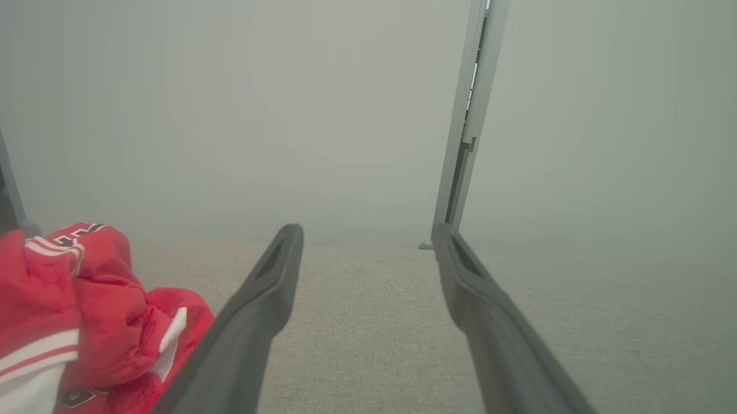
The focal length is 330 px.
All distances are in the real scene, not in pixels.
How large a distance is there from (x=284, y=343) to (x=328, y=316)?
0.053 meters

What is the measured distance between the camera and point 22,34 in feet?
1.899

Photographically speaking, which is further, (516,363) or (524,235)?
(524,235)

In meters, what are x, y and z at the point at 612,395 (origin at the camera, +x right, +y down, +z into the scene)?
(0.205, 0.159, 0.260)

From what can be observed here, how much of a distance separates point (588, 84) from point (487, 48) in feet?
0.758

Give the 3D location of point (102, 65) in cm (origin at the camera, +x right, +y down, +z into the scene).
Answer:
(-50.6, -27.0, 61.0)

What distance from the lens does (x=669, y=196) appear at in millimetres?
757

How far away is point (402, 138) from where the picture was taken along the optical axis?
0.692 metres

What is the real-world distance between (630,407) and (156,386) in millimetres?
369

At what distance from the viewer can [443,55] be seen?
2.095 ft

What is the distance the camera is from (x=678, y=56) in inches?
25.21

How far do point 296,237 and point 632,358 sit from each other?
37.1 centimetres

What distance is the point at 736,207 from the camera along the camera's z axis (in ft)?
2.528

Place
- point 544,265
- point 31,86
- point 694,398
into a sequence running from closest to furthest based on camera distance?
point 694,398 → point 544,265 → point 31,86

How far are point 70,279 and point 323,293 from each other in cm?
22.0

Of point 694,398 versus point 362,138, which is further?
point 362,138

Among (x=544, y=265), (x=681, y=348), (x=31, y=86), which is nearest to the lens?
(x=681, y=348)

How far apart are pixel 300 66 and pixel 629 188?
0.794 metres

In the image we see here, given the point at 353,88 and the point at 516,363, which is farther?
the point at 353,88

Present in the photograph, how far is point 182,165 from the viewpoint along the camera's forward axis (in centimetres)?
68.7

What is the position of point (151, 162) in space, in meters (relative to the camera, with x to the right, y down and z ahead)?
(-0.453, -0.093, 0.682)

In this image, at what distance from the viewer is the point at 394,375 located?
26.6 cm

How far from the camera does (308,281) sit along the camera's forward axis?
0.383 metres
